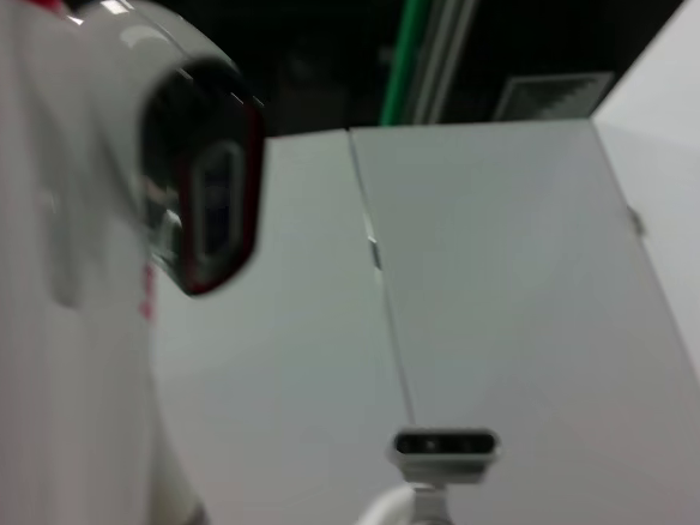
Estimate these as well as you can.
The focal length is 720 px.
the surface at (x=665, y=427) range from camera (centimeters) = 90
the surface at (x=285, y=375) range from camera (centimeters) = 89
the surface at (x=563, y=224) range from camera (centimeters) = 107
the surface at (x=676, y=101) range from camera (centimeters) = 104
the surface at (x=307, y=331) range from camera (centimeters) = 92
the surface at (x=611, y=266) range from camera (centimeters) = 104
